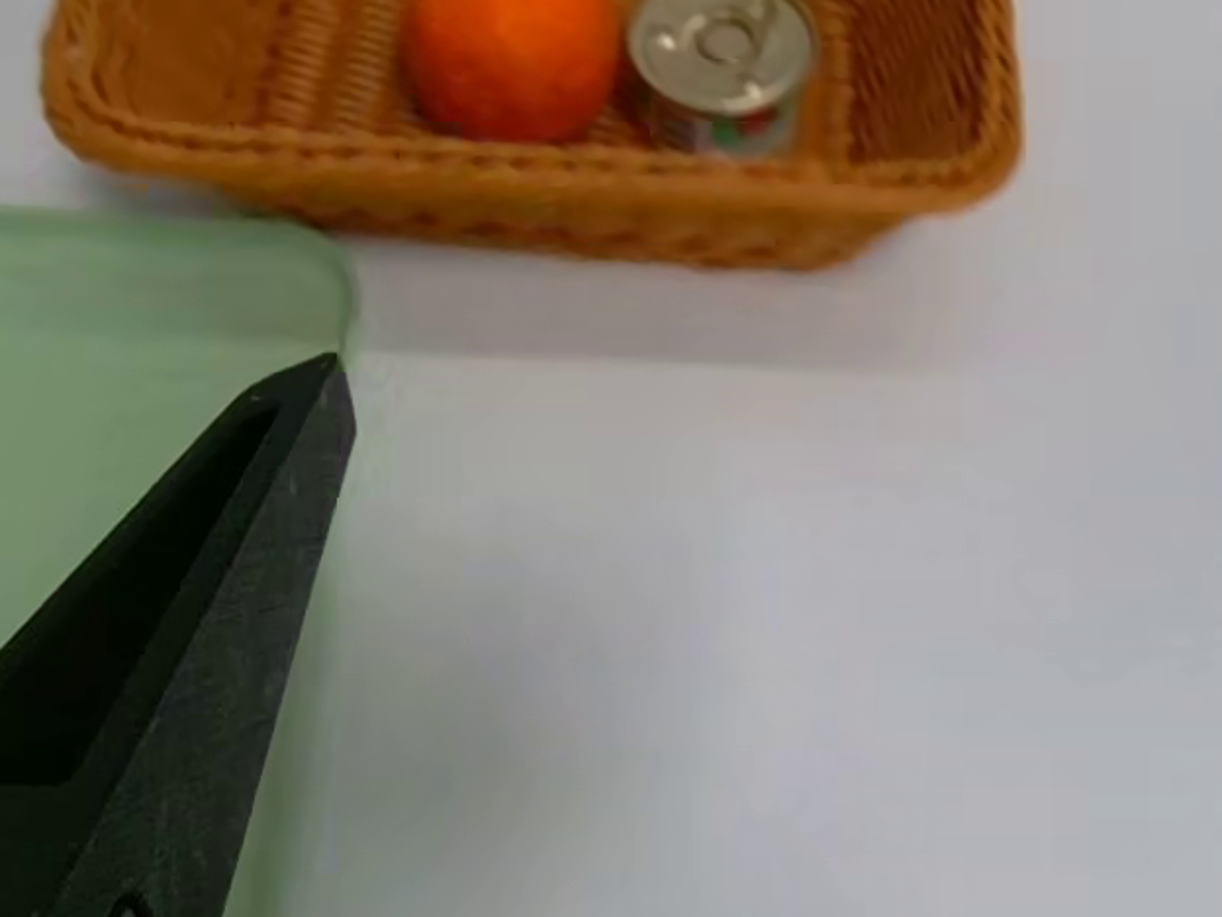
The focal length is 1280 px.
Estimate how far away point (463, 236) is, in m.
0.463
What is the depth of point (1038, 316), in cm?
49.1
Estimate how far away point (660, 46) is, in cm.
44.9
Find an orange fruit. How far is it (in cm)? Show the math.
Location: (508, 36)
Edges: (404, 26), (617, 26)
Span in pixels = 617 - 404 = 213 px
Real span ≈ 7.1 cm
Distance = focal length · real span / span in pixels = 1280 · 7.1 / 213 = 42.7 cm
